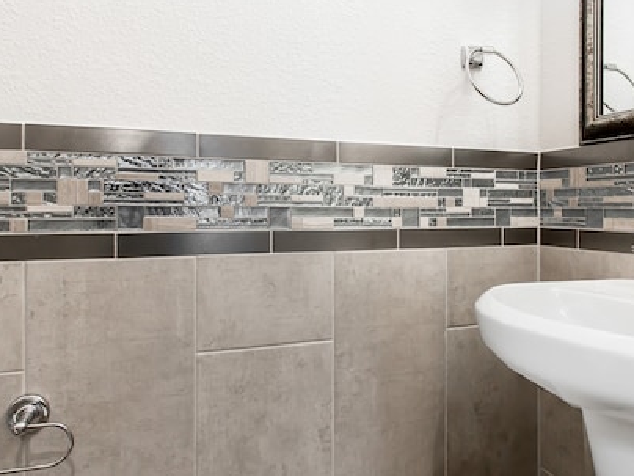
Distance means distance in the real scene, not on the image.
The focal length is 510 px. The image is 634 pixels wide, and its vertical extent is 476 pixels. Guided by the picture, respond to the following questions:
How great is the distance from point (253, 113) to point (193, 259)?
0.33 metres

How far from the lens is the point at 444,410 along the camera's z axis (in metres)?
1.25

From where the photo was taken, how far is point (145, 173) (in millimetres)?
1019

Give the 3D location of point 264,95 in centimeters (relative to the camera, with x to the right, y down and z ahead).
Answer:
(-11, -31, 109)

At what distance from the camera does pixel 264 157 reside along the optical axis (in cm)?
109

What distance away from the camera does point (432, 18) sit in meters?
1.21

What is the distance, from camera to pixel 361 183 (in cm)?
117

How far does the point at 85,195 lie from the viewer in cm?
99

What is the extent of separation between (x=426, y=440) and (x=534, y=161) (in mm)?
770

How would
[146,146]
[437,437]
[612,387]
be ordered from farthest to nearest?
[437,437]
[146,146]
[612,387]

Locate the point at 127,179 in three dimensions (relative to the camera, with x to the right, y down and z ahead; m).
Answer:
(-0.37, -0.12, 1.01)

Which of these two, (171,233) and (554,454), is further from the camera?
(554,454)

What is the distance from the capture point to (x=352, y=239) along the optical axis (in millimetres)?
1167

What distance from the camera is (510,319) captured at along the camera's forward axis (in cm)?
75

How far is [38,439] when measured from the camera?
0.97 m

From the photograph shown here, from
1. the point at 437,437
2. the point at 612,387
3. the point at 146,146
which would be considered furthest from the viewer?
the point at 437,437

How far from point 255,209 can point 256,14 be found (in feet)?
1.37

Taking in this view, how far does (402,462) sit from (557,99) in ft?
3.21

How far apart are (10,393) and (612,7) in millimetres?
1476

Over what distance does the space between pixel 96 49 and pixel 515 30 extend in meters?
1.01

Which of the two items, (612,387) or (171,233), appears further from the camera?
(171,233)

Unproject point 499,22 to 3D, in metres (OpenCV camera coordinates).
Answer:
(0.48, -0.56, 1.28)

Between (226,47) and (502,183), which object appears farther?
(502,183)
